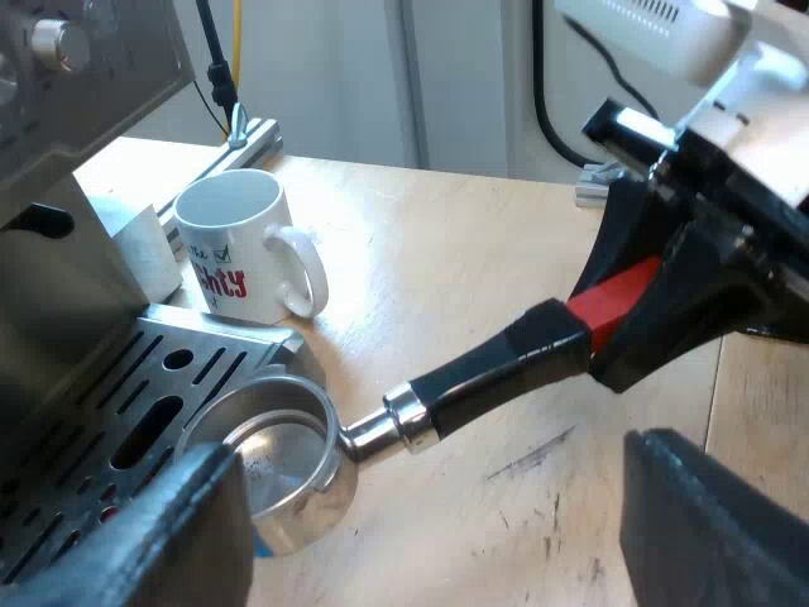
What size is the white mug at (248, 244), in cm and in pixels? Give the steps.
Physical span ≈ 12.0 cm
Edge pixels: (220, 174), (279, 319)
Apparent span = √((279 - 220)² + (319 - 174)²) = 157 px
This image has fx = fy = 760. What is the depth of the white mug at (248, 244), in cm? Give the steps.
Depth = focal length × physical span / apparent span = 760 × 12.0 / 157 = 58.1 cm
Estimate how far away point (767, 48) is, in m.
0.27
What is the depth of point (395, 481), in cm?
46.4
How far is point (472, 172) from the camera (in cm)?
147.2
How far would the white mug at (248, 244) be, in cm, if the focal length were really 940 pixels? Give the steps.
Depth = focal length × physical span / apparent span = 940 × 12.0 / 157 = 71.8 cm
